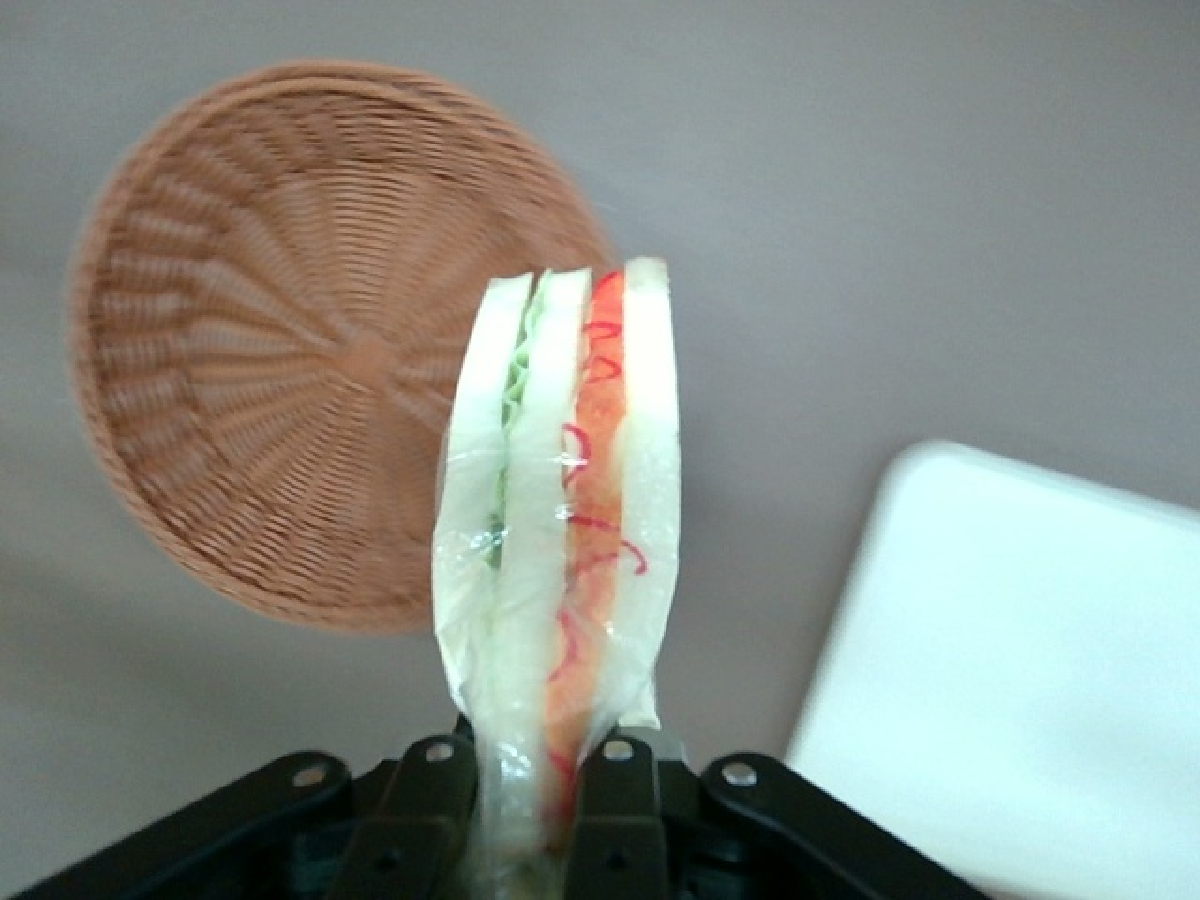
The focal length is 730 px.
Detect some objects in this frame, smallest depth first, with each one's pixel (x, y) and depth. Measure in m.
1. brown wicker basket: [276, 293]; 0.411 m
2. white tray: [1007, 683]; 0.458 m

